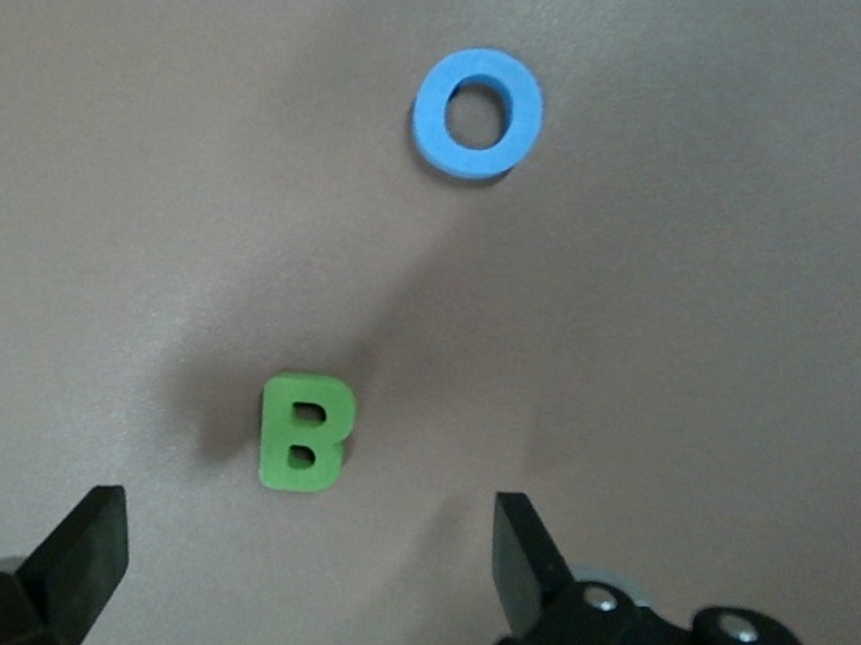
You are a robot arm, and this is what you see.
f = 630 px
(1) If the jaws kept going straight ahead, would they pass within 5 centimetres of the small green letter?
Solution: Yes
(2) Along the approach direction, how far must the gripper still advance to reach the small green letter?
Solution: Close to 1.2 centimetres.
